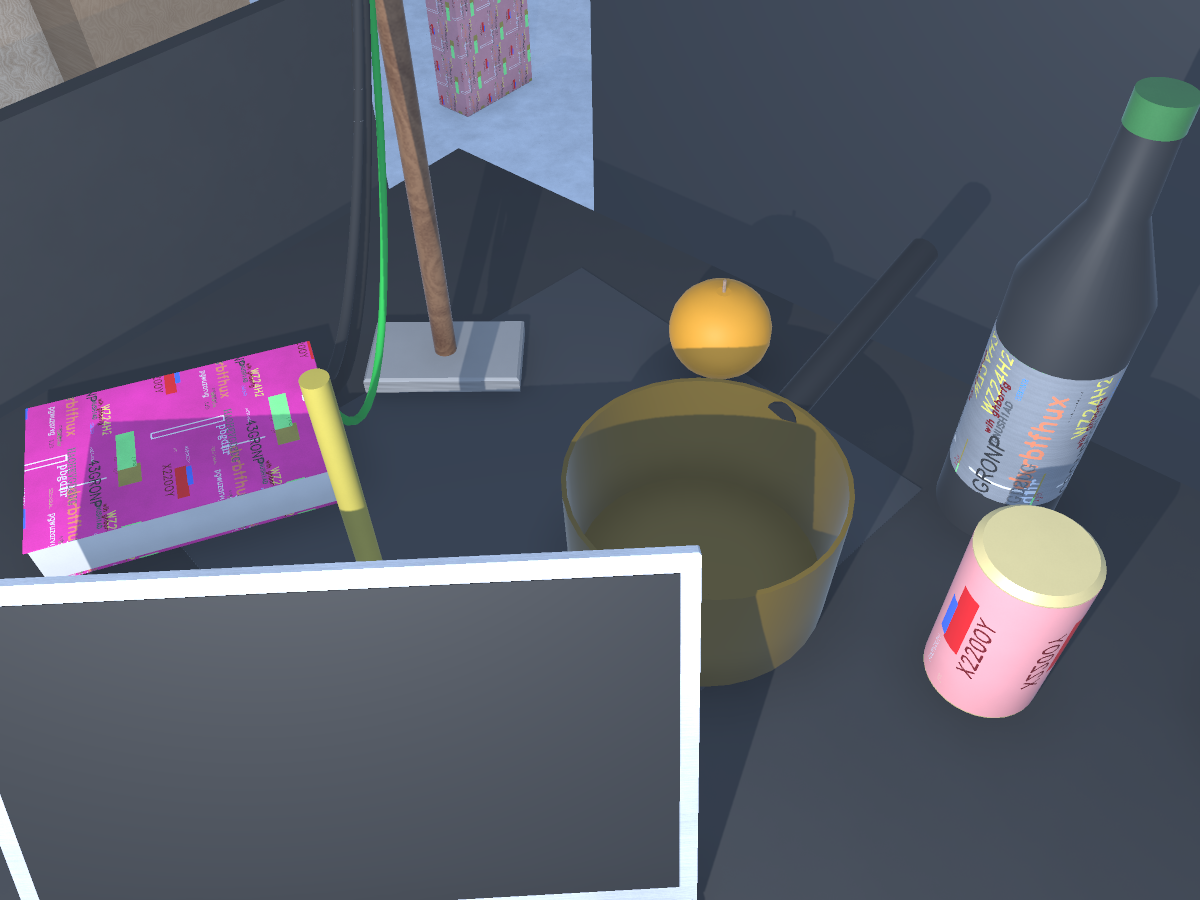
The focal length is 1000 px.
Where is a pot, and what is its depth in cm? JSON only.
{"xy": [734, 488], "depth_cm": 69.6}
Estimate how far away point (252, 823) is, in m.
0.47
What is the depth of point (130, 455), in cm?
68.3
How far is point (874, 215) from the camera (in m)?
1.01
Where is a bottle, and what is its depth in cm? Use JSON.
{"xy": [1068, 324], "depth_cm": 53.4}
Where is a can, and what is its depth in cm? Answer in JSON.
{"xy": [1012, 609], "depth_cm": 50.5}
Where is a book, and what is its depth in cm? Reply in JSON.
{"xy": [170, 462], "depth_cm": 67.8}
